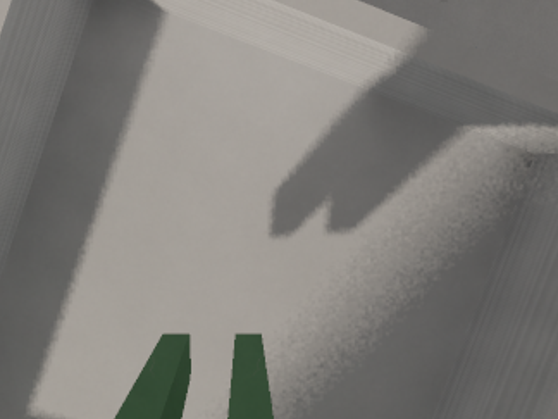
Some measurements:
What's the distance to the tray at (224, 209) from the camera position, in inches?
Looks like 5.7 inches.
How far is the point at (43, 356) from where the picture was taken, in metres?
About 0.143 metres.
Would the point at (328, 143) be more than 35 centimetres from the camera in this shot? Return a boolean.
false
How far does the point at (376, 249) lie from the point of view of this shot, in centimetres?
The point at (376, 249) sits about 15.2 centimetres away.
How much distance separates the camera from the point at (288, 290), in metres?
That's 0.150 metres.
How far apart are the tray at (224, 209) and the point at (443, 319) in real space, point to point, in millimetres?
Close to 84 millimetres.
